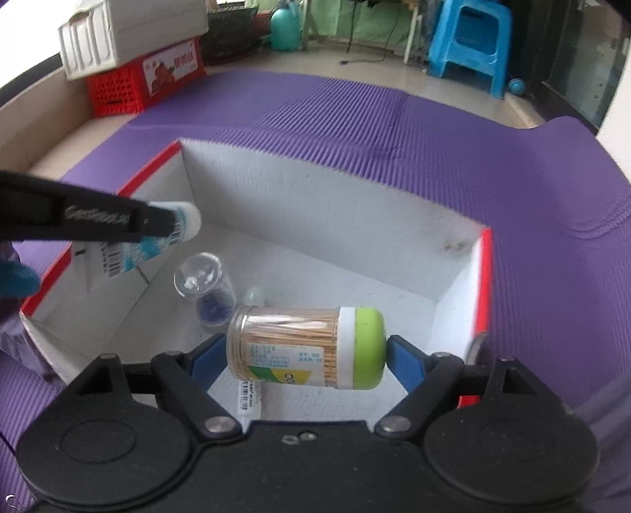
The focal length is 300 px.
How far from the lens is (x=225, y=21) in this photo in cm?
81.9

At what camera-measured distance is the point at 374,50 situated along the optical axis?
1.152 m

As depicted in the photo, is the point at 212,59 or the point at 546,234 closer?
the point at 546,234

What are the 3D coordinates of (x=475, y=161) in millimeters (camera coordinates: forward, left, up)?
(500, -312, 189)

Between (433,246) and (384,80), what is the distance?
83.5cm

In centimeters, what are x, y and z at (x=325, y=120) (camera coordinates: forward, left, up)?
(54.8, -2.0, 27.0)

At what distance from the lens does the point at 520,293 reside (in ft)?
0.994

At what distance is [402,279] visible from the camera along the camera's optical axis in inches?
10.47

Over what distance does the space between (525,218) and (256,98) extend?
61.5 cm

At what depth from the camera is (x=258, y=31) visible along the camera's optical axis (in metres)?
1.006

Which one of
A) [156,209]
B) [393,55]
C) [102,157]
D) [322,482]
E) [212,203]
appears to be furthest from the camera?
[393,55]

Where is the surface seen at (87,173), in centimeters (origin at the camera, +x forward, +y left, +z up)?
(42.9, 43.5, 16.5)

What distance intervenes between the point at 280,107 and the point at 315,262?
17.52 inches

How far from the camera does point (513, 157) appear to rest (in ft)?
1.770

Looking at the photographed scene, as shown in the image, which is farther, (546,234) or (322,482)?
(546,234)

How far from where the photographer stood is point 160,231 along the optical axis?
11.8cm

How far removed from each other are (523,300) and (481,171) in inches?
11.14

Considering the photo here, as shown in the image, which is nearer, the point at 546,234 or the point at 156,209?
the point at 156,209

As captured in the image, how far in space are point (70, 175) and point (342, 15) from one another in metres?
1.492

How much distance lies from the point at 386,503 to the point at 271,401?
0.196 meters

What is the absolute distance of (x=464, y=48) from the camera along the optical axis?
2.794 feet

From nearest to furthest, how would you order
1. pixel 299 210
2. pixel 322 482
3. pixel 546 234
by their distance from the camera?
1. pixel 322 482
2. pixel 299 210
3. pixel 546 234

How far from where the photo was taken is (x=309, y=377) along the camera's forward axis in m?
0.124
